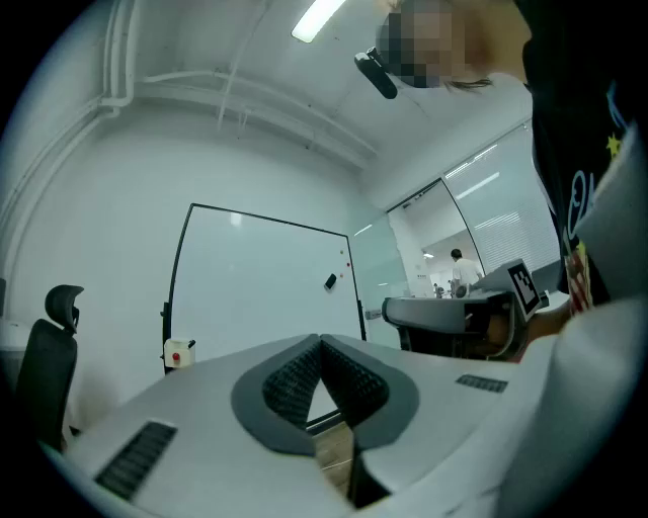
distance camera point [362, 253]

135.9 cm.

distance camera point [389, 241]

173.9 cm.

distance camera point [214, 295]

62.7 cm.

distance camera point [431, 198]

257.7 cm.

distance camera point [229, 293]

67.0 cm.

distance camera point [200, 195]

99.8 cm.

